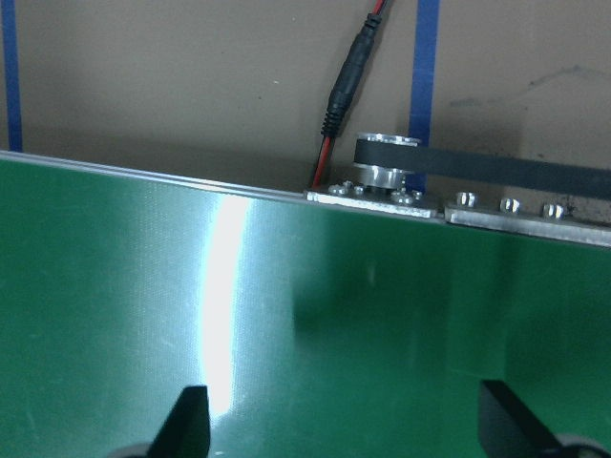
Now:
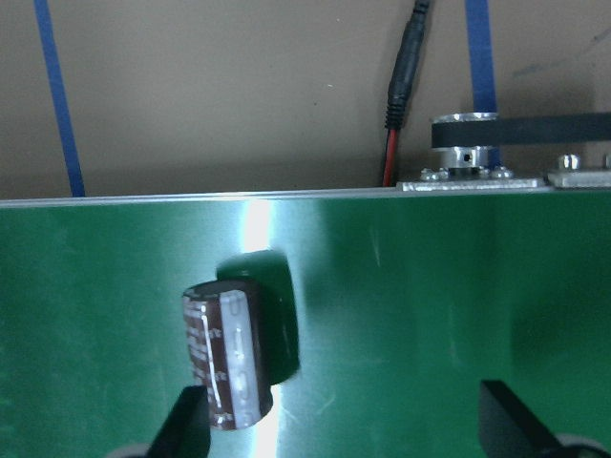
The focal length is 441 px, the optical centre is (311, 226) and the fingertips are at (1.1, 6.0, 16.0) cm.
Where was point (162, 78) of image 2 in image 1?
[116, 45]
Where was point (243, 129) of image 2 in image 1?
[187, 110]
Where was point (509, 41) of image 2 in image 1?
[451, 71]
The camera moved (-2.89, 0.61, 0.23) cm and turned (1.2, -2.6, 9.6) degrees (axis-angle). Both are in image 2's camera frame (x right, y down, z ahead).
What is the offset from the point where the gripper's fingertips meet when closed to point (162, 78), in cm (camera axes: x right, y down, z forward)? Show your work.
Same point in image 1: (116, 45)
Lens distortion: small
With the camera's turn undone = (116, 45) rotated by (-1.2, 2.6, -9.6) degrees = (115, 91)
Shift in x = 115 - 162 = -47 px
Pixels from centre = 115 - 311 = -196 px
Depth = (focal length * move right - pixels from centre * move ahead) / shift = (441 * (-2.89) - (-196) * 0.23) / (-47) = (-1274.49 - (-45.08)) / (-47) = -1229.41 / (-47) = 26.2 cm
Right of the camera = (x - centre x) * depth / focal length = (162 - 311) * 26.2 / 441 = -8.9 cm
Down from the camera = (y - centre y) * depth / focal length = (78 - 226) * 26.2 / 441 = -8.8 cm
From the fingertips = (right, down, depth) - fingertips = (-8.9, -8.8, 26.2) - (1.1, 6.0, 16.0) = (-10.0, -14.8, 10.2) cm
Between the fingers? no
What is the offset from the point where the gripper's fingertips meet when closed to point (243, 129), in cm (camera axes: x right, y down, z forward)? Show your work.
Same point in image 1: (187, 110)
Lens distortion: small
With the camera's turn undone = (187, 110) rotated by (-1.2, 2.6, -9.6) degrees = (192, 141)
Shift in x = 192 - 243 = -51 px
Pixels from centre = 192 - 311 = -119 px
Depth = (focal length * move right - pixels from centre * move ahead) / shift = (441 * (-2.89) - (-119) * 0.23) / (-51) = (-1274.49 - (-27.37)) / (-51) = -1247.12 / (-51) = 24.5 cm
Right of the camera = (x - centre x) * depth / focal length = (243 - 311) * 24.5 / 441 = -3.8 cm
Down from the camera = (y - centre y) * depth / focal length = (129 - 226) * 24.5 / 441 = -5.4 cm
From the fingertips = (right, down, depth) - fingertips = (-3.8, -5.4, 24.5) - (1.1, 6.0, 16.0) = (-4.9, -11.4, 8.5) cm
Between the fingers? no
